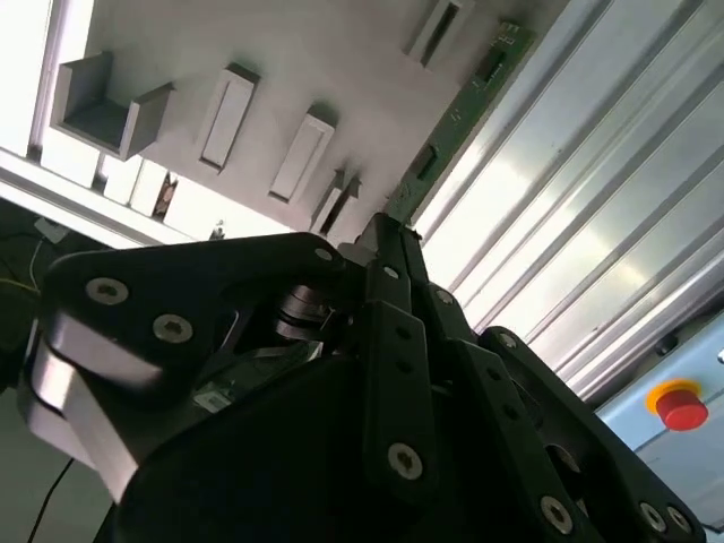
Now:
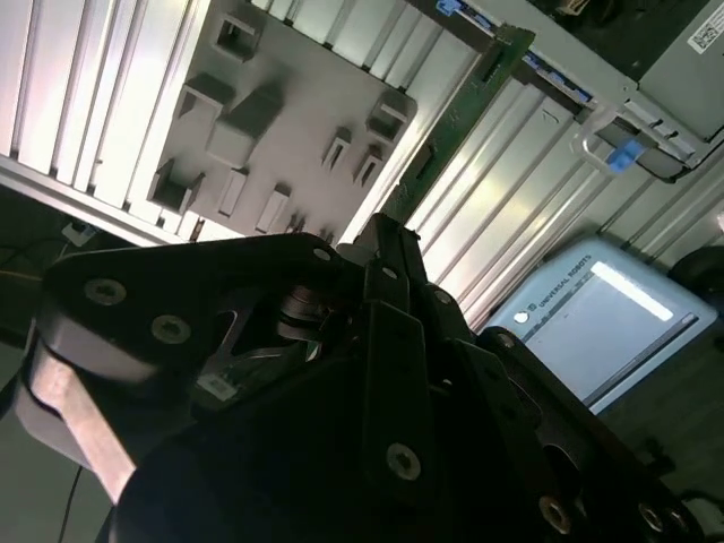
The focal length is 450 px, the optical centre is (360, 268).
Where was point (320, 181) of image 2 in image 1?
[393, 100]
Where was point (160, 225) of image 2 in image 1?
[99, 189]
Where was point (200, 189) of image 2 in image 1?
[166, 118]
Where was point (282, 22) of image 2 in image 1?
out of view
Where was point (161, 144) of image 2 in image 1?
[88, 24]
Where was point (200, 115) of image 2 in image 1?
out of view
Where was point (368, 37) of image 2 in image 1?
out of view
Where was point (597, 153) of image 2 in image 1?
out of view
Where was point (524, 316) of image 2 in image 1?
out of view
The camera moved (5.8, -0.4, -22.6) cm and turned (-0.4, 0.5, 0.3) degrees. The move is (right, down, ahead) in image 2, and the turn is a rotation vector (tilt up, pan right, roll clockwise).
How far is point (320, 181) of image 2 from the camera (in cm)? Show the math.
In image 1: (393, 100)
Lens distortion: small
Corrected for the turn = (393, 100) rotated by (0.4, -0.5, -0.3) degrees = (388, 96)
Disparity in y = 96 - 181 = -85 px
Pixels from centre = 96 - 268 = -172 px
Depth = (focal length * move down - pixels from centre * move ahead) / disparity = (450 * (-0.4) - (-172) * (-22.6)) / (-85) = (-180 - 3887.2) / (-85) = -4067.2 / (-85) = 47.8 cm
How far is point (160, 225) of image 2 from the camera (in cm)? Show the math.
In image 1: (99, 189)
Lens distortion: small
Corrected for the turn = (99, 189) rotated by (0.4, -0.5, -0.3) degrees = (93, 187)
Disparity in x = 93 - 160 = -67 px
Pixels from centre = 93 - 360 = -267 px
Depth = (focal length * move right - pixels from centre * move ahead) / disparity = (450 * 5.8 - (-267) * (-22.6)) / (-67) = (2610 - 6034.2) / (-67) = -3424.2 / (-67) = 51.1 cm
